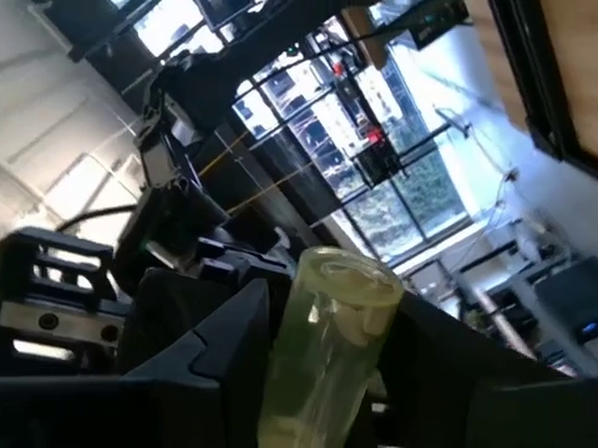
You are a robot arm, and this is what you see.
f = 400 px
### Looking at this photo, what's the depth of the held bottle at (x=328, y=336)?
8.3 cm

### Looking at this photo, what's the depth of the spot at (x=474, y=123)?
370.9 cm

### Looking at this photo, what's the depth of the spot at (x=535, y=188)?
336.9 cm

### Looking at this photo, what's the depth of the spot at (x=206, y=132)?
50.0 cm

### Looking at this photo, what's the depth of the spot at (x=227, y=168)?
444.9 cm

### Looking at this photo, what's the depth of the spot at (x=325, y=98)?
412.4 cm

